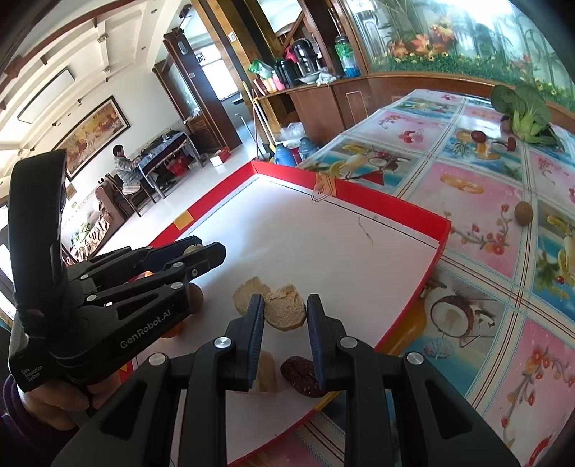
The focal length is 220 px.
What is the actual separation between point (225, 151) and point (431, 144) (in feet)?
10.638

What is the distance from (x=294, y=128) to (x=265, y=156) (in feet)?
1.864

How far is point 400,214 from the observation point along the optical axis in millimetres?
150

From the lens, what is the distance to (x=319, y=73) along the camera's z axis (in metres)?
1.111

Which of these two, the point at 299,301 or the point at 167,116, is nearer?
the point at 299,301

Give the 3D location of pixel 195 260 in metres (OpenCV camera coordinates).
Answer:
(-0.062, 0.012, 0.144)

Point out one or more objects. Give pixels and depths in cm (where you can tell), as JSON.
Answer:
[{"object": "similar chunk", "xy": [250, 291]}, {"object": "patterned tabletop", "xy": [471, 186], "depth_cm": 16.6}, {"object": "stray brown fruit", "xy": [523, 212]}, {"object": "tan dried fruit chunk", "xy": [286, 310], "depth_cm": 11.1}, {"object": "dark red date", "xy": [301, 372], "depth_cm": 10.1}]

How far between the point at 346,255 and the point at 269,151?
7.214ft

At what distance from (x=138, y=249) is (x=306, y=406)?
163mm

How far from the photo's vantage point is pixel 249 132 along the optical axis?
3609 millimetres

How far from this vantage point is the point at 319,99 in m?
1.217

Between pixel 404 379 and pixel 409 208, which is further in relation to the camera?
pixel 409 208

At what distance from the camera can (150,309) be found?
0.082 metres

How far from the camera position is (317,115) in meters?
1.352

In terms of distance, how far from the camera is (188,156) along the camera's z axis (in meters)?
3.475

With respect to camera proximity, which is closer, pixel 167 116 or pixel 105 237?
pixel 105 237

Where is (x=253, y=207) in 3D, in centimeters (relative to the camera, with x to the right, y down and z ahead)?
(-3.6, -4.1, 25.2)

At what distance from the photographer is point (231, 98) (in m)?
3.599
